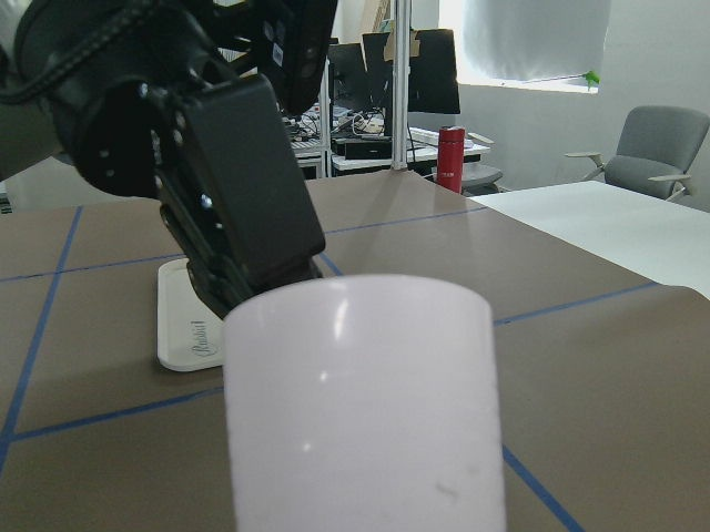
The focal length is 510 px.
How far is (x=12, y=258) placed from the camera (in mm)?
859

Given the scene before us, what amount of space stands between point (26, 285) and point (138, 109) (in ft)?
2.262

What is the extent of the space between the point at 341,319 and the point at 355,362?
0.011m

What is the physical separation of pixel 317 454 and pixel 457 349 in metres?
0.042

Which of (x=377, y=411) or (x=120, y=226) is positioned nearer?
(x=377, y=411)

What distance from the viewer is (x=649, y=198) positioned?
4.813 feet

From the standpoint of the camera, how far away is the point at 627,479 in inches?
15.83

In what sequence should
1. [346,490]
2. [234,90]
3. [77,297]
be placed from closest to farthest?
[346,490], [234,90], [77,297]

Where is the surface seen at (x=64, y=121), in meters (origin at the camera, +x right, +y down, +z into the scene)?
(-0.118, -0.058, 0.207)

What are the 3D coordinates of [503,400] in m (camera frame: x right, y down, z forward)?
(0.141, 0.131, 0.494)

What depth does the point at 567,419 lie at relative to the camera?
46.9 centimetres

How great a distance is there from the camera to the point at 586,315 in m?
0.643

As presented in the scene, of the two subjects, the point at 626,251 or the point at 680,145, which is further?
the point at 680,145

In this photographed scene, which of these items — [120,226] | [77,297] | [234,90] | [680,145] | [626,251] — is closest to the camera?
[234,90]

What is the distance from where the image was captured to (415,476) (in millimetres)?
115

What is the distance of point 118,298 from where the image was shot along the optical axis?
28.04 inches

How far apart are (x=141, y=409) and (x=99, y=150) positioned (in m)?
0.352

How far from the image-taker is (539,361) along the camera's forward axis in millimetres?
553

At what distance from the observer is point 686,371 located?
53.0 cm

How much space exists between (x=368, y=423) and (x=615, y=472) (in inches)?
14.92

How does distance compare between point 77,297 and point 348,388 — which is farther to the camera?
point 77,297

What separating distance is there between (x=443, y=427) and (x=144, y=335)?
575 millimetres

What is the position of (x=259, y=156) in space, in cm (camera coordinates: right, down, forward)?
(-3.5, -3.8, 18.3)
